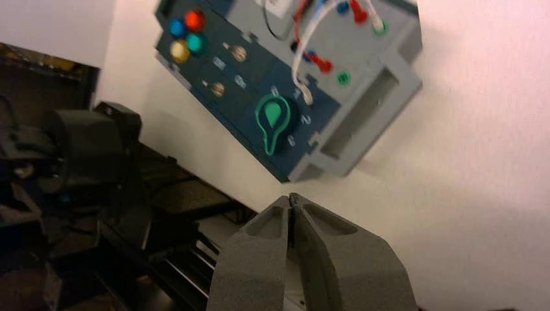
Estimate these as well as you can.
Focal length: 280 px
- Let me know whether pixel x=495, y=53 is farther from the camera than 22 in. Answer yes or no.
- No
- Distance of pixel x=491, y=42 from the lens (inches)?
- 11.2 in
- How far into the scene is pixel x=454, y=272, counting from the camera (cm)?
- 30.0 cm
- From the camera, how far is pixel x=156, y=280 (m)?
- 0.401 m
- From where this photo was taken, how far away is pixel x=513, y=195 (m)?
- 0.275 m
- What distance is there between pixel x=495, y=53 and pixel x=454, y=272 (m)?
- 0.237 m
